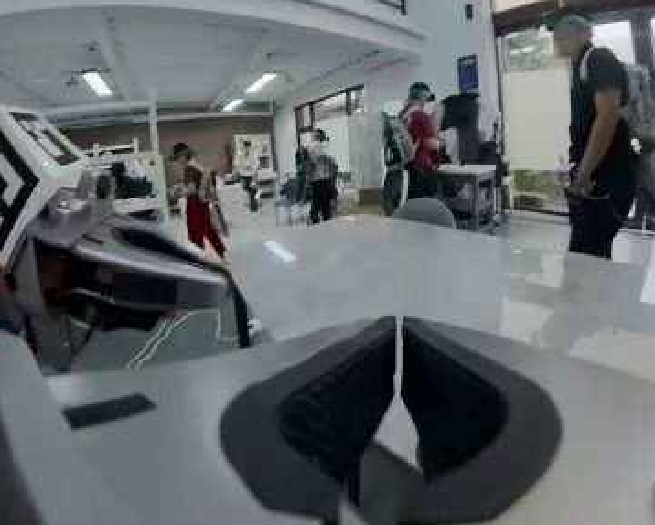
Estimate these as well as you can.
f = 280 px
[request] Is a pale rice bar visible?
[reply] no
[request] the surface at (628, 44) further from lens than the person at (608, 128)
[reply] yes
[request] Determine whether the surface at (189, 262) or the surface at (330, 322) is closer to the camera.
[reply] the surface at (189, 262)
